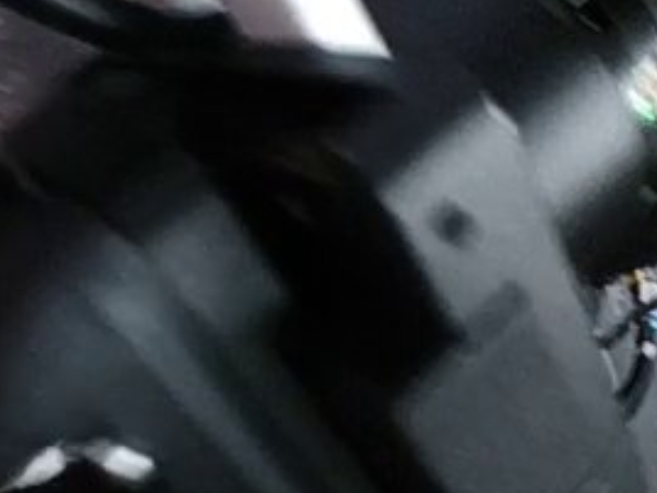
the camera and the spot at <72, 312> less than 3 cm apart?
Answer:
no
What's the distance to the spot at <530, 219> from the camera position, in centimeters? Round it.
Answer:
The depth is 7 cm.
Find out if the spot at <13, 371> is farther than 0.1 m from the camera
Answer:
no
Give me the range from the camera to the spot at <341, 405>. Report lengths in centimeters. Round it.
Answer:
The spot at <341, 405> sits about 8 cm away.
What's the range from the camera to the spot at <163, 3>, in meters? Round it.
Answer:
I'd say 0.10 m.
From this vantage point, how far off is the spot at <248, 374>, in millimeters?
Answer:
Approximately 80 mm.
